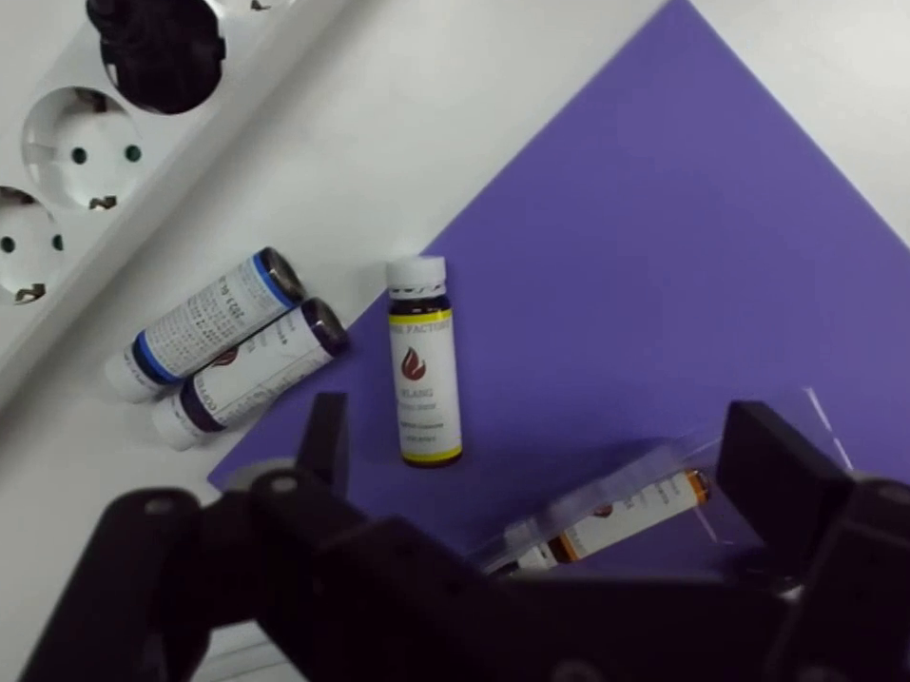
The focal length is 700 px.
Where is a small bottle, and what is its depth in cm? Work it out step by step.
Location: (418, 321)
Opposite edges: (415, 257), (432, 466)
Apparent span = sqrt((432 - 415)**2 + (466 - 257)**2) = 210 px
Real span ~ 7.8 cm
Distance from the camera = focal length * real span / apparent span = 700 * 7.8 / 210 = 26.0 cm
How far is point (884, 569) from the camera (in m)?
0.090
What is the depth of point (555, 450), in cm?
28.4
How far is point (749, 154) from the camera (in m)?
0.259
